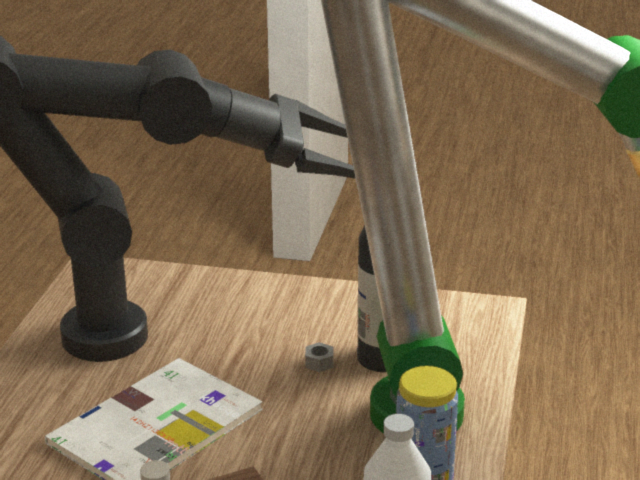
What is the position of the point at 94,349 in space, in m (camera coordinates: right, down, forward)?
(-0.308, 0.150, 1.776)

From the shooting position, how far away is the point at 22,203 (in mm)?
3790

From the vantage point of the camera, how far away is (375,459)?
1329 millimetres

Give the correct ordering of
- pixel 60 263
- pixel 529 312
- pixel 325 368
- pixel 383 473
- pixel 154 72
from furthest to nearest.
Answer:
pixel 60 263, pixel 529 312, pixel 325 368, pixel 154 72, pixel 383 473

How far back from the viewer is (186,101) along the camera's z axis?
1630 mm

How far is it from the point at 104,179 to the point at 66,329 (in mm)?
217

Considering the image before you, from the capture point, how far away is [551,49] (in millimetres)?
1452

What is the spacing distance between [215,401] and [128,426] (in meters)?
0.119

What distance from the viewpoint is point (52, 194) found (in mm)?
1682

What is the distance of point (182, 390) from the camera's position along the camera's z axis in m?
1.706

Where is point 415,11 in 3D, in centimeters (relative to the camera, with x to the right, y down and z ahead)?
(10.3, -24.7, 140.5)

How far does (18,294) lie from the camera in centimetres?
333.3

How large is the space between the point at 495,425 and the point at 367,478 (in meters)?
0.370

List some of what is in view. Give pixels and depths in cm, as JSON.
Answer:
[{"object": "nut", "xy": [319, 357], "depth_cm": 176.0}, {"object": "jar", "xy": [431, 416], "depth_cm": 146.4}]

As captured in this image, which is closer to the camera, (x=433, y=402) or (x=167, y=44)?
(x=433, y=402)

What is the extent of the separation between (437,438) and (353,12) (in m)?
0.489

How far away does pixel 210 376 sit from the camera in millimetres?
1735

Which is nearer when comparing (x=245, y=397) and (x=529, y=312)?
(x=245, y=397)
